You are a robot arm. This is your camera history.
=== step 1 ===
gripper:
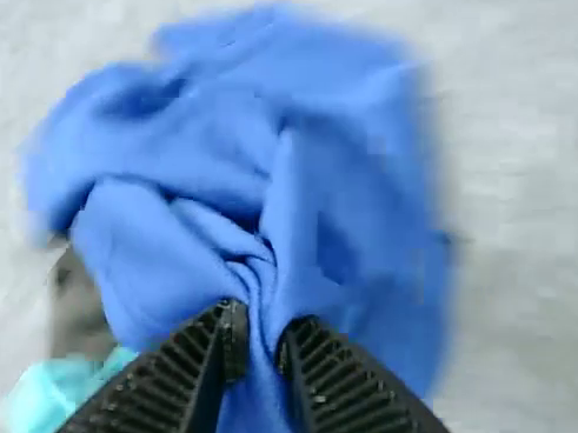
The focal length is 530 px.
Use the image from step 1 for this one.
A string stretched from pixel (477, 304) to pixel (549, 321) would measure 1.5 inches.
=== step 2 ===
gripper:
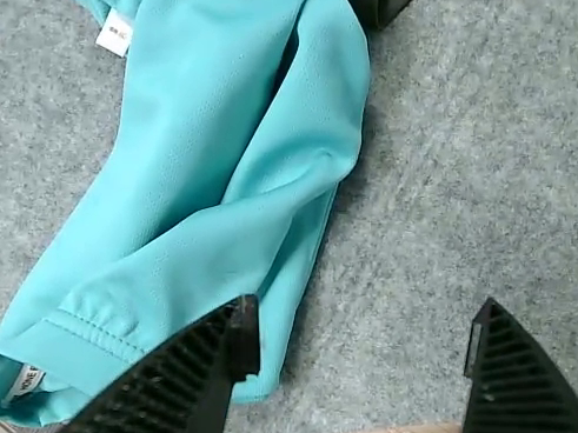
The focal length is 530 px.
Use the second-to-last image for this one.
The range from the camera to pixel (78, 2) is 13.5 inches.
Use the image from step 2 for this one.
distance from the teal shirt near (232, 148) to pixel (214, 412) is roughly 5.0 inches
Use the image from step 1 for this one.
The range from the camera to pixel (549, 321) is 11.4 inches.
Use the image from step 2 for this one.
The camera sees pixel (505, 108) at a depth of 9.4 inches.
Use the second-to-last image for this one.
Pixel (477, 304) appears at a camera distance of 11.6 inches.
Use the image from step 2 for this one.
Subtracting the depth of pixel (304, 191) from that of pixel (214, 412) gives -4.4 inches.
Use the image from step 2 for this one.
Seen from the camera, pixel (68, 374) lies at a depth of 8.6 inches.
